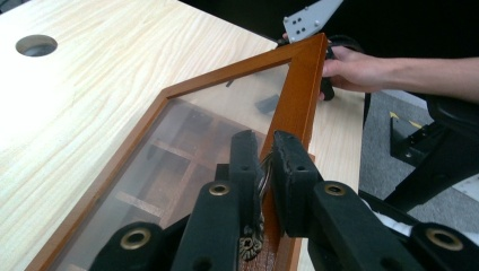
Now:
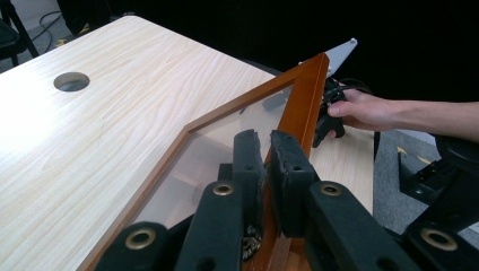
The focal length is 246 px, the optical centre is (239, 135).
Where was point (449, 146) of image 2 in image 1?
[439, 105]
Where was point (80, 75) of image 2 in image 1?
[46, 38]
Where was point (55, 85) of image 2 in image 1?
[18, 49]
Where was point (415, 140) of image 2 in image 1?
[407, 105]
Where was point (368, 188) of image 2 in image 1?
[357, 150]
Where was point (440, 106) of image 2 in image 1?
[433, 64]
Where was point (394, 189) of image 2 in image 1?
[385, 153]
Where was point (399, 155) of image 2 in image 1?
[391, 120]
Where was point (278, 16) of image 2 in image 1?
out of view
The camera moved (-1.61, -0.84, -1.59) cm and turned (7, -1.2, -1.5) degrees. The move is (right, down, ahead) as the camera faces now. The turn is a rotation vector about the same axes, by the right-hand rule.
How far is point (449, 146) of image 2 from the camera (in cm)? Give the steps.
Match in image 1: (439, 105)
Lens distortion: small
Without the rotation = (439, 105) rotated by (-7, 1.2, 1.5) degrees = (447, 140)
Shift in y = 140 - 146 = -6 px, too small to triangulate
Estimated depth: about 36.4 cm
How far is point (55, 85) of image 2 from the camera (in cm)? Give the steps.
Match in image 1: (18, 49)
Lens distortion: small
Without the rotation = (18, 49) rotated by (-7, 1.2, 1.5) degrees = (36, 77)
Shift in x = 36 - 55 = -19 px
Pixels from centre = 36 - 239 = -203 px
Depth = (focal length * move right - pixels from centre * move ahead) / shift = (246 * (-1.61) - (-203) * (-1.59)) / (-19) = (-396.06 - 322.77) / (-19) = -718.83 / (-19) = 37.8 cm
